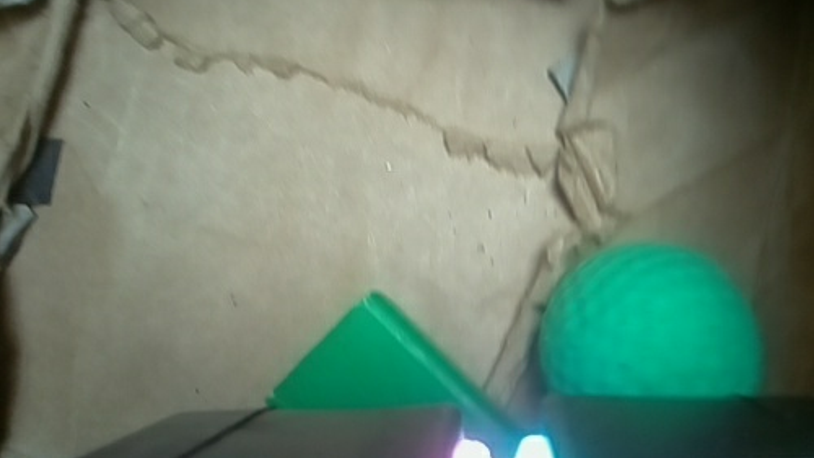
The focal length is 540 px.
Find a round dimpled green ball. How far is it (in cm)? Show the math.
Position in the image: (647, 320)
Edges: (542, 321), (754, 321)
Span in pixels = 754 − 542 = 212 px
Actual span ≈ 3.6 cm
Distance from the camera = focal length × actual span / span in pixels = 540 × 3.6 / 212 = 9.2 cm
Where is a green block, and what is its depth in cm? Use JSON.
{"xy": [375, 361], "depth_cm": 9.8}
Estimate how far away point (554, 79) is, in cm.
12.2
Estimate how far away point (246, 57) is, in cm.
11.2
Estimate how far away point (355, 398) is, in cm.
9.8
